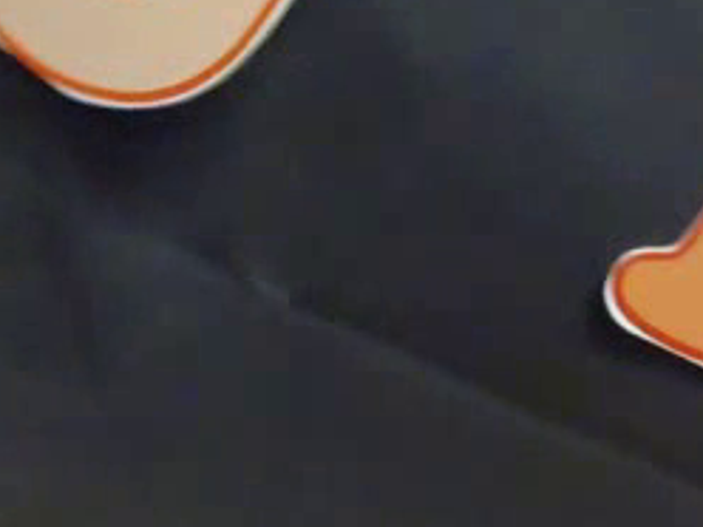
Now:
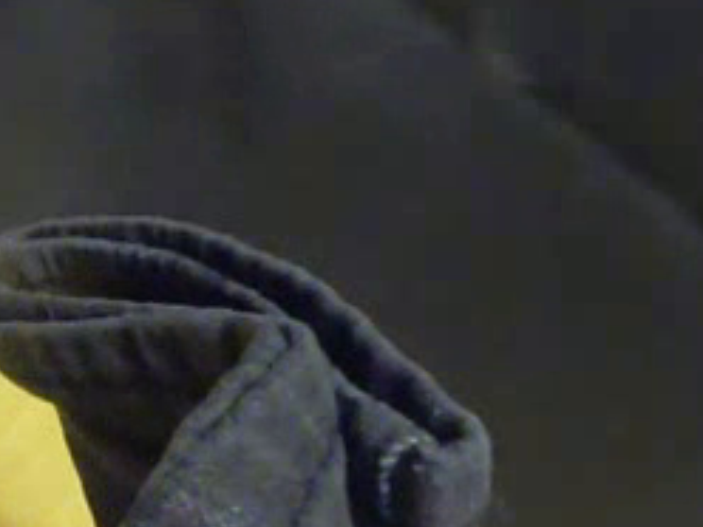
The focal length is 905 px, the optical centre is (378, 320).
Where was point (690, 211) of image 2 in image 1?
[423, 359]
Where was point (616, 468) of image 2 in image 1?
out of view
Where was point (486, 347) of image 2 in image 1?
[312, 493]
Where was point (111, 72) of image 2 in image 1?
out of view
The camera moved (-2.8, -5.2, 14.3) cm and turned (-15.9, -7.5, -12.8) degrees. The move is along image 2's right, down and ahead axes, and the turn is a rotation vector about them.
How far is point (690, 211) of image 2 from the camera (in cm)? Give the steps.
Match in image 1: (423, 359)
Lens distortion: too large to triangulate
Depth ~ 36.5 cm
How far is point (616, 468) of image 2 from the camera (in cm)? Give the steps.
Match in image 1: out of view, so can't triangulate
Depth ~ 45.3 cm
